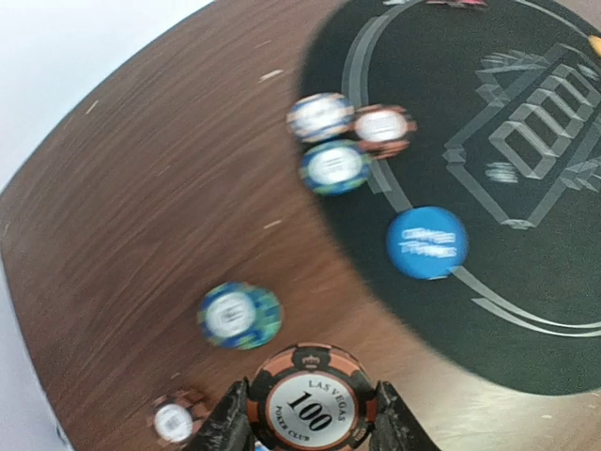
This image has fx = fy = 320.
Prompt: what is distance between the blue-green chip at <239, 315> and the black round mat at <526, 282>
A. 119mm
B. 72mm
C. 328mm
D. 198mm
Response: D

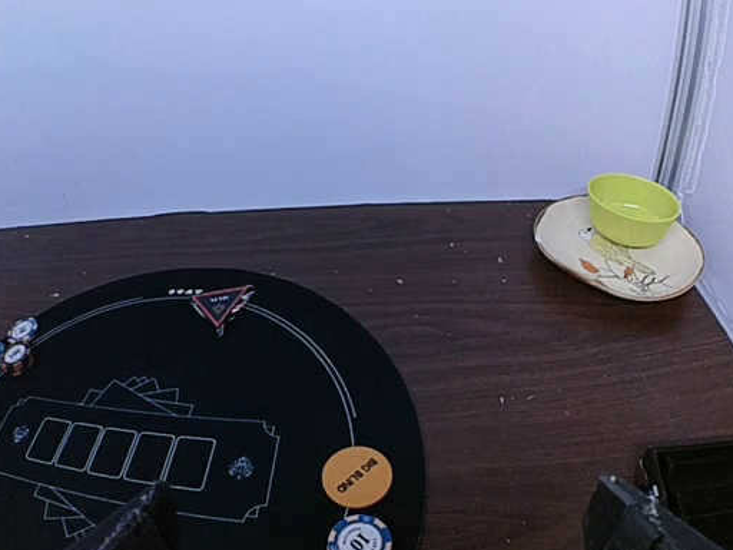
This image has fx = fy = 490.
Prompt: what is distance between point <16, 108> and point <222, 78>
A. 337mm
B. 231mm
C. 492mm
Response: A

